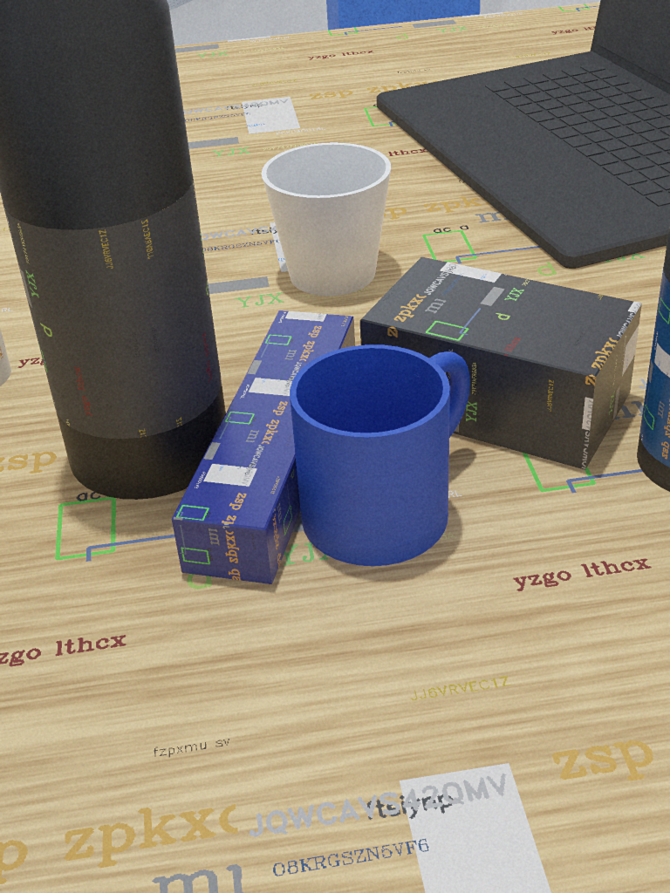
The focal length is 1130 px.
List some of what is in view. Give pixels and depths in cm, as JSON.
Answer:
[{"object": "box", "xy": [518, 353], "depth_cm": 56.7}, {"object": "laptop", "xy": [564, 137], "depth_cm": 88.7}]

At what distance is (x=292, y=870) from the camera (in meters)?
0.414

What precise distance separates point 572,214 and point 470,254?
8.0cm

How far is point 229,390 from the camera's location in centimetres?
66.0

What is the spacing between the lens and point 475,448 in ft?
1.982

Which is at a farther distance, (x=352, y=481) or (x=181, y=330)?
(x=181, y=330)

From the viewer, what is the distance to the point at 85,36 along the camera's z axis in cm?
44.4

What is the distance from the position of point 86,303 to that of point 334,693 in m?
0.207

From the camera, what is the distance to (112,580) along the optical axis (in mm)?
539

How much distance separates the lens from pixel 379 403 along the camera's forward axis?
565 mm

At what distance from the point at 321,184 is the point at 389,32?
0.465 meters

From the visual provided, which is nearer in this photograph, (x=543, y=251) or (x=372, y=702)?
(x=372, y=702)

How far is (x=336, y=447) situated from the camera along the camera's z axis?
1.632 feet

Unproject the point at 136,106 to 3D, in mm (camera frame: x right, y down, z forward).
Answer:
(-83, -141, 469)

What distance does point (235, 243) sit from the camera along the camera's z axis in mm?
803

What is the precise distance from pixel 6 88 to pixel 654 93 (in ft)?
2.151

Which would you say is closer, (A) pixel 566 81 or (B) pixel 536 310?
(B) pixel 536 310

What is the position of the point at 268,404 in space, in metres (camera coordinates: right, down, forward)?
(-0.035, -0.022, 0.585)
